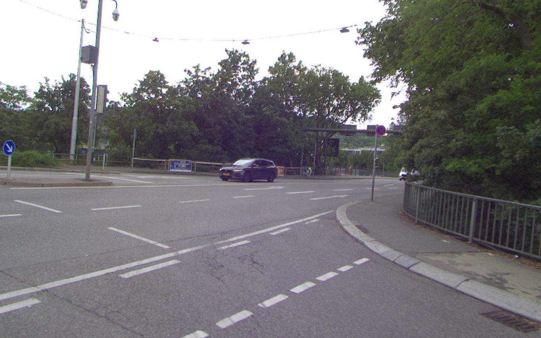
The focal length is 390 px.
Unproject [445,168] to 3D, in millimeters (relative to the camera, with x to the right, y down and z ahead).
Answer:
(4142, -28, 9547)

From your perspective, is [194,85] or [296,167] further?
[296,167]

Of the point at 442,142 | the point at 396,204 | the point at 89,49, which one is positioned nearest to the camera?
the point at 442,142

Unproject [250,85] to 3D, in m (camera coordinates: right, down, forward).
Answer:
(-2.17, -8.54, 41.44)

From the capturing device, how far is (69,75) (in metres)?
32.3

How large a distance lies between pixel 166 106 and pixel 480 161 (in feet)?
88.8

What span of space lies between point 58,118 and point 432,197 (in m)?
30.2

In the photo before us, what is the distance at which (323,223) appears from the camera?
10.1 m

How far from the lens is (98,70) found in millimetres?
12677

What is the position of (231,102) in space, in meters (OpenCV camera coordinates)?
(-4.32, -7.11, 42.70)

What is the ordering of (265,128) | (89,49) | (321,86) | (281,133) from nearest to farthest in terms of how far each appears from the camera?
(89,49) < (281,133) < (321,86) < (265,128)

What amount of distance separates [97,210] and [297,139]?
37.0 metres

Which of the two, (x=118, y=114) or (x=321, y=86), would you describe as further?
(x=321, y=86)

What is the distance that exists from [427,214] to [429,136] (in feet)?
7.23

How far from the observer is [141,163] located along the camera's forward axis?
33.1 metres

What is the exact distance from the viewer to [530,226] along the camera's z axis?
25.4ft

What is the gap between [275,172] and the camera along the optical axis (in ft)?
84.1

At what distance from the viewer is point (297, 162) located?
5126 centimetres

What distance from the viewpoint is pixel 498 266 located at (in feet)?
22.2

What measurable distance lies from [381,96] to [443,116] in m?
38.9

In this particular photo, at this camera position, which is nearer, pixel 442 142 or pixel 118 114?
pixel 442 142

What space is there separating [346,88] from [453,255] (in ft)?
134

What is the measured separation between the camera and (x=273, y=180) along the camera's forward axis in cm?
2552
